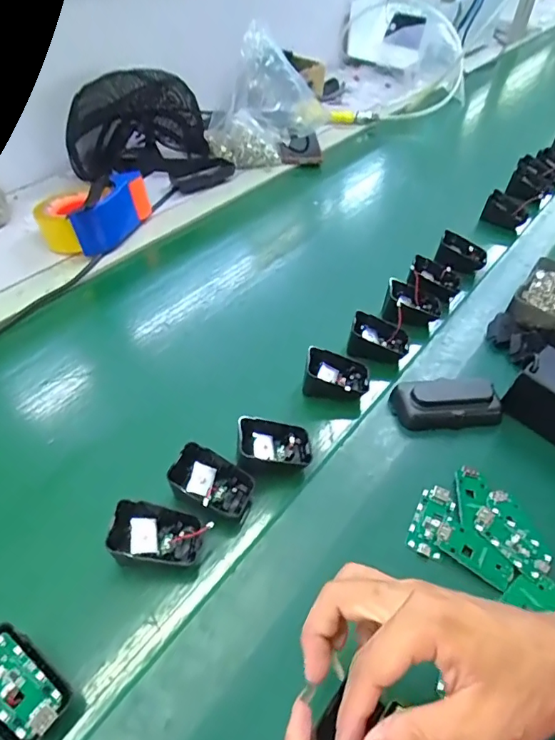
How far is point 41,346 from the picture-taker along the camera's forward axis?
0.598m

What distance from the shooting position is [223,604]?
0.363m

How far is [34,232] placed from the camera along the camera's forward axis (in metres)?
0.714

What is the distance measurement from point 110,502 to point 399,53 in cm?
132.2

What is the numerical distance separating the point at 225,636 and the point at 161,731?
6.6 centimetres

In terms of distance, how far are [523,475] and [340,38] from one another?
1.295 meters

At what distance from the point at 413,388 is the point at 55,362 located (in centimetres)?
42.7

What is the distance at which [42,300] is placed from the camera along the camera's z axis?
0.598 m

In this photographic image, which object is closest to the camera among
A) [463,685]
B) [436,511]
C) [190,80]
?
[463,685]

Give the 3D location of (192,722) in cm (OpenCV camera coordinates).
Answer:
(-5.4, 22.6, 31.5)

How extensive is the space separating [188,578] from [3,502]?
239mm

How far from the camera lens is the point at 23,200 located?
0.805 metres

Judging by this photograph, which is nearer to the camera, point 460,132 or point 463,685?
point 463,685

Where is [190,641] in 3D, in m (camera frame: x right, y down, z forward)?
(-0.061, 0.190, 0.344)

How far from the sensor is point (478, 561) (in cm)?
39.7

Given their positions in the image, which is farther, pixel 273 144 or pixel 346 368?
pixel 273 144

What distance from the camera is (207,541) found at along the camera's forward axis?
41.7 cm

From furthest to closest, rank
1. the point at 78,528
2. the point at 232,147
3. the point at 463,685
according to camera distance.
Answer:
1. the point at 232,147
2. the point at 78,528
3. the point at 463,685

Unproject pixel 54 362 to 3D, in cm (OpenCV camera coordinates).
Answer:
(-27.5, -0.9, 60.6)

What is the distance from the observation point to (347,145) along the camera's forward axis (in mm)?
1085

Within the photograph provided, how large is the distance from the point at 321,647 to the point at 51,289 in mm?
517

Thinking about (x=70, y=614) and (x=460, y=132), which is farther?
(x=460, y=132)

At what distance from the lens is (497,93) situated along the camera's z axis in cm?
121.1
